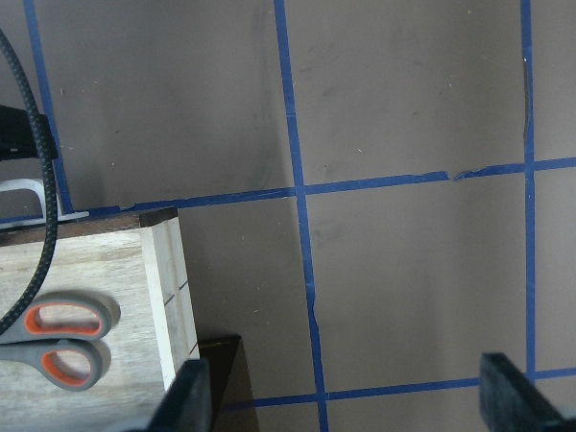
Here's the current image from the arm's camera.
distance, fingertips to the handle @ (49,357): 12 in
